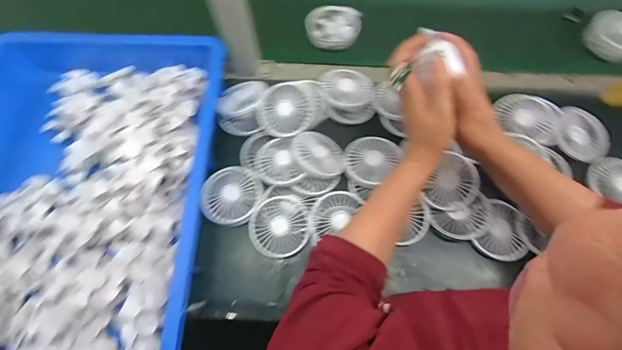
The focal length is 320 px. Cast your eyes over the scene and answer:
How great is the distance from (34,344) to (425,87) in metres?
0.579

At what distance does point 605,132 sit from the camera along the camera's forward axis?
531mm

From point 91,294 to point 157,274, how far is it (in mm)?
81

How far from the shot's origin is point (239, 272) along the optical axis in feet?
1.721

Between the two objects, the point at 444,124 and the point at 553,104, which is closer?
the point at 444,124

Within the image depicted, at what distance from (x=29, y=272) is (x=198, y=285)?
0.226m

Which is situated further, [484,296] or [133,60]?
[133,60]

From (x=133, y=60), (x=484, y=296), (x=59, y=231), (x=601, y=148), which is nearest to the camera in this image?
(x=484, y=296)

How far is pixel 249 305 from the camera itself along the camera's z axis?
452 mm

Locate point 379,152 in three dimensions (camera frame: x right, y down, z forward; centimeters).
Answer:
(10.8, -3.5, 51.0)

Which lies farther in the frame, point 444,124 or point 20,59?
point 20,59

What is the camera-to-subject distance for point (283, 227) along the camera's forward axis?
1.580ft

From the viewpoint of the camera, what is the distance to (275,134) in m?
0.529

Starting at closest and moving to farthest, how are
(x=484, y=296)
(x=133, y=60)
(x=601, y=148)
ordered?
(x=484, y=296), (x=601, y=148), (x=133, y=60)

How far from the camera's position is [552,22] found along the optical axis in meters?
0.637

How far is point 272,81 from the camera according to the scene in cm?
58.1

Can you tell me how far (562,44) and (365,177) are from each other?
0.500 meters

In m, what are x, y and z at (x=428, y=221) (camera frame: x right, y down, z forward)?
(0.176, 0.069, 0.486)

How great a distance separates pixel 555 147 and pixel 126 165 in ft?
2.196

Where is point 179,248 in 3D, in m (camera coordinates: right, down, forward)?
(-0.171, 0.096, 0.423)

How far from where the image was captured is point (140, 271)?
17.47 inches

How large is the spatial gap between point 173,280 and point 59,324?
18.0cm

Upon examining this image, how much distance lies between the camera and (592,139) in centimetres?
52.7
